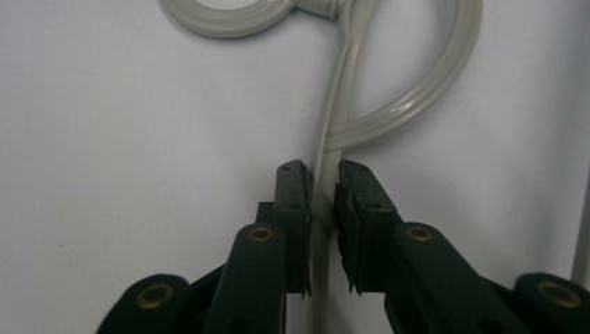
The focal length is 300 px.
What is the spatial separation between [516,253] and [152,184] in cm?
13.9

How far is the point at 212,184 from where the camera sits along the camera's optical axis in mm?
116

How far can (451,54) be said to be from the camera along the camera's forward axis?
103 millimetres

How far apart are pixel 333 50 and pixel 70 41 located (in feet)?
0.371

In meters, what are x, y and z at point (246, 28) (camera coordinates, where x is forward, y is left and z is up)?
(0.131, 0.021, 0.060)

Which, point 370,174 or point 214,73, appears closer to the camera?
point 370,174

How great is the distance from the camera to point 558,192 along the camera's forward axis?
116mm

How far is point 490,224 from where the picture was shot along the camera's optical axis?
0.113 m

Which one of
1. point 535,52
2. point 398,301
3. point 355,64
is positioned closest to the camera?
point 398,301

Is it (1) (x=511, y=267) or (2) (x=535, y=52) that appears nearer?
(1) (x=511, y=267)

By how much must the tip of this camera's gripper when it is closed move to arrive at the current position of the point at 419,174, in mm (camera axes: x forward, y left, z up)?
(5, -40, 3)

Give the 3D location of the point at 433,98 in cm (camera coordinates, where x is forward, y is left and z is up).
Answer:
(9.8, -4.5, 2.2)

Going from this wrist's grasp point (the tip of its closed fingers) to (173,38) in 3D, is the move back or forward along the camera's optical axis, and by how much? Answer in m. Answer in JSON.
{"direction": "forward", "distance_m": 0.018}

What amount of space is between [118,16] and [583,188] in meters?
0.205

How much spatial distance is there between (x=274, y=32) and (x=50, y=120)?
0.324 ft

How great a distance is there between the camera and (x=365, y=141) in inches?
3.67

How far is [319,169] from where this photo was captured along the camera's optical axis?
9.3cm

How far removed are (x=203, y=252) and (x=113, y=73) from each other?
8.4 centimetres

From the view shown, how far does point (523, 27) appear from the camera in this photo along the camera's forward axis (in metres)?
0.134

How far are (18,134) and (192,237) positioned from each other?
0.272 ft

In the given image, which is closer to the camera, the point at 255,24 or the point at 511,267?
the point at 511,267

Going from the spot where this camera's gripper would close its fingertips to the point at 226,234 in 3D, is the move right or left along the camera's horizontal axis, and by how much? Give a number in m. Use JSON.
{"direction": "left", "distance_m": 0.034}

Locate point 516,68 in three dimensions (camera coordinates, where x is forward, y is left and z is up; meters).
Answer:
(0.129, -0.095, 0.042)

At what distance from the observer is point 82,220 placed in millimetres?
112

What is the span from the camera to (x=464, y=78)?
128 mm

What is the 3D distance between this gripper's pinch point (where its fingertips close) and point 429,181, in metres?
0.044

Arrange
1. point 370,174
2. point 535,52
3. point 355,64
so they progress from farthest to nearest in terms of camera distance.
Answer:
point 535,52
point 355,64
point 370,174
